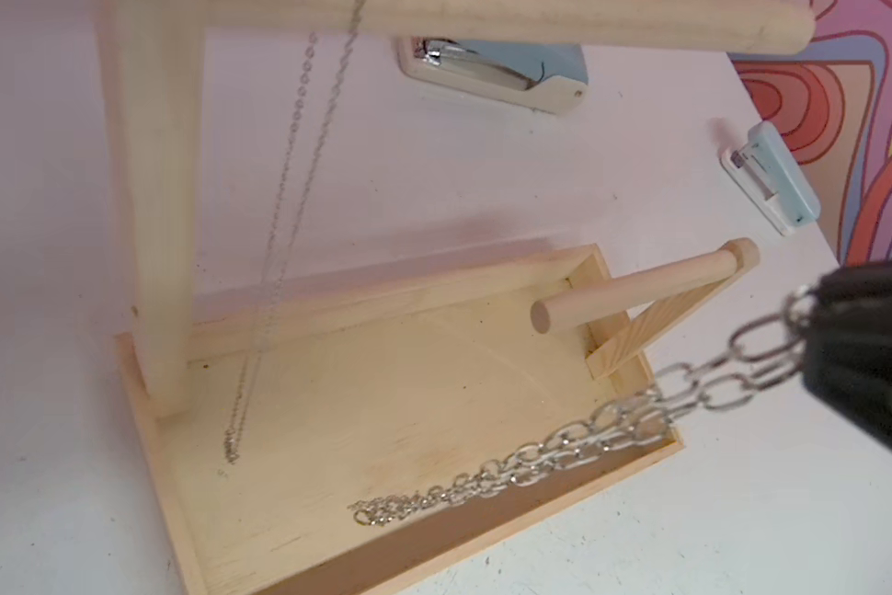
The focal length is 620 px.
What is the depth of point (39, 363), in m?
0.291
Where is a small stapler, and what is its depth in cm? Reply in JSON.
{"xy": [518, 74], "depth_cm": 48.5}
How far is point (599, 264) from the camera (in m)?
0.439
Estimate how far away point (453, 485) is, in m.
0.366
